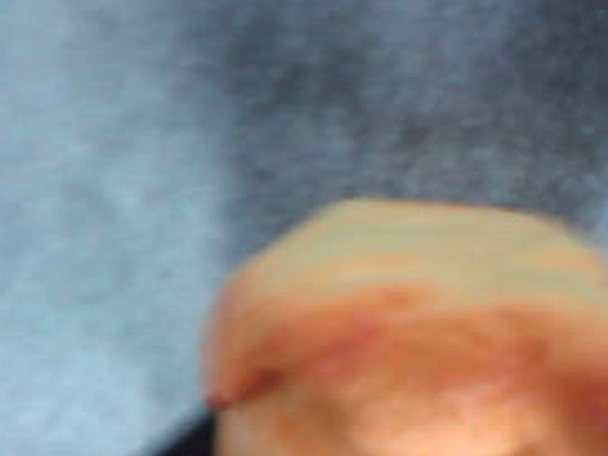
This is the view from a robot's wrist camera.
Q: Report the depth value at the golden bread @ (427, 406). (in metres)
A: It's about 0.085 m away.
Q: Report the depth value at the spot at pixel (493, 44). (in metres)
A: It's about 0.100 m away.
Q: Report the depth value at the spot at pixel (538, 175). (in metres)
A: It's about 0.106 m away.
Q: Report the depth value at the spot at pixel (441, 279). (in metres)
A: It's about 0.095 m away.
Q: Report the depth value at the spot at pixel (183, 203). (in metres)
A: It's about 0.118 m away.
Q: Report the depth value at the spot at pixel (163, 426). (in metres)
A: It's about 0.139 m away.
